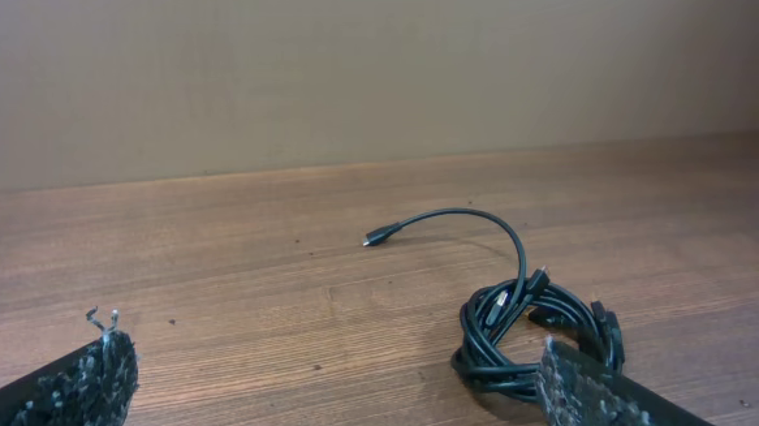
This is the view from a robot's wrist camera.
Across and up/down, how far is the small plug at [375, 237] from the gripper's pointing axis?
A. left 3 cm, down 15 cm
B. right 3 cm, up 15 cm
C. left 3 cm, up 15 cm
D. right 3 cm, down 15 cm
D
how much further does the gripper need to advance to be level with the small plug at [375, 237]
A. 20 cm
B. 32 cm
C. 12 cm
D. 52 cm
B
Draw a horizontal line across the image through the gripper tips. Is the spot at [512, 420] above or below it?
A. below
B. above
A
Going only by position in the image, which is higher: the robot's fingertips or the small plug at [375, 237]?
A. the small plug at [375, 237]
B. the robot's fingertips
A
